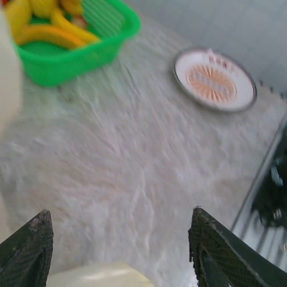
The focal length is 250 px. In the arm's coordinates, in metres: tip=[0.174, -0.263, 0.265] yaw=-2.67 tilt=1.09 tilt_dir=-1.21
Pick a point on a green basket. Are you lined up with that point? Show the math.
Green basket: pixel (107, 43)
Where the gripper would land if it went straight down: (79, 279)
Gap right in the image ≈ 0.013 m
Gap up in the image ≈ 0.362 m
Image right, in the arm's axes = (cos(yaw), sin(yaw)) = (cos(-2.67), sin(-2.67)) = (-0.891, -0.454)
Image up, in the arm's axes = (-sin(yaw), cos(yaw)) = (0.454, -0.891)
Move = gap right * image right + gap up * image up = 0.013 * (-0.891, -0.454) + 0.362 * (0.454, -0.891) = (0.153, -0.328) m
Goal = tip + move = (0.174, -0.263) + (0.153, -0.328) = (0.327, -0.591) m
Length of the move = sqrt(0.153^2 + (-0.328)^2) = 0.362 m
Lined up (within 0.02 m)? 0.362 >= 0.02, so no
